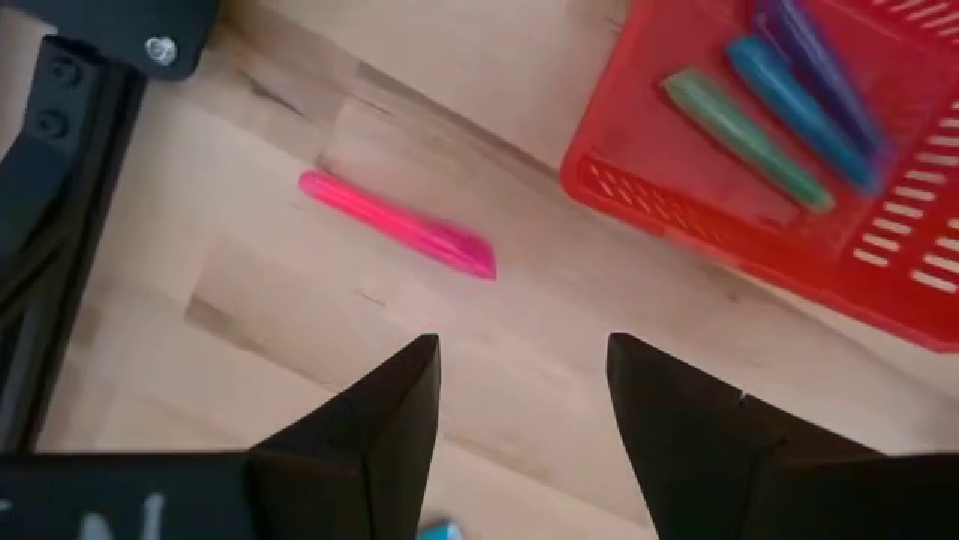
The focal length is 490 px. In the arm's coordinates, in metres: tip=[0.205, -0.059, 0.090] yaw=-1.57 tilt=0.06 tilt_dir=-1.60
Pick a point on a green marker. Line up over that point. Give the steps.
Green marker: at (697, 95)
Spot straight below the gripper: (493, 234)
Gap right in the picture ≈ 0.079 m
Gap up in the picture ≈ 0.056 m
Picture right, in the arm's axes = (cos(yaw), sin(yaw)) = (cos(-1.57), sin(-1.57)) = (0.001, -1.000)
Picture up, in the arm's axes = (-sin(yaw), cos(yaw)) = (1.000, 0.001)
Move = gap right · picture right + gap up · picture up = 0.079 · (0.001, -1.000) + 0.056 · (1.000, 0.001) = (0.056, -0.079) m
New position = tip + move = (0.205, -0.059) + (0.056, -0.079) = (0.261, -0.138) m
Length of the move = √(0.056² + (-0.079)²) = 0.097 m
Lined up to begin with (within 0.02 m)? 0.097 ≥ 0.02, so no
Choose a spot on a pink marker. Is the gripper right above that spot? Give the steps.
Pink marker: at (427, 234)
Spot straight below the gripper: (493, 234)
Gap right in the picture ≈ -0.028 m
Gap up in the picture ≈ 0.001 m
Picture right, in the arm's axes = (cos(yaw), sin(yaw)) = (cos(-1.57), sin(-1.57)) = (0.001, -1.000)
Picture up, in the arm's axes = (-sin(yaw), cos(yaw)) = (1.000, 0.001)
Move = gap right · picture right + gap up · picture up = -0.028 · (0.001, -1.000) + 0.001 · (1.000, 0.001) = (0.001, 0.028) m
New position = tip + move = (0.205, -0.059) + (0.001, 0.028) = (0.206, -0.031) m
Length of the move = √(0.001² + 0.028²) = 0.028 m
Lined up (within 0.02 m)? 0.028 ≥ 0.02, so no
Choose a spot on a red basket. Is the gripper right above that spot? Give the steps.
Red basket: at (866, 257)
Spot straight below the gripper: (493, 234)
Gap right in the picture ≈ 0.154 m
Gap up in the picture ≈ -0.007 m
Picture right, in the arm's axes = (cos(yaw), sin(yaw)) = (cos(-1.57), sin(-1.57)) = (0.001, -1.000)
Picture up, in the arm's axes = (-sin(yaw), cos(yaw)) = (1.000, 0.001)
Move = gap right · picture right + gap up · picture up = 0.154 · (0.001, -1.000) + (-0.007) · (1.000, 0.001) = (-0.007, -0.154) m
New position = tip + move = (0.205, -0.059) + (-0.007, -0.154) = (0.198, -0.213) m
Length of the move = √((-0.007)² + (-0.154)²) = 0.154 m
Lined up (within 0.02 m)? 0.154 ≥ 0.02, so no
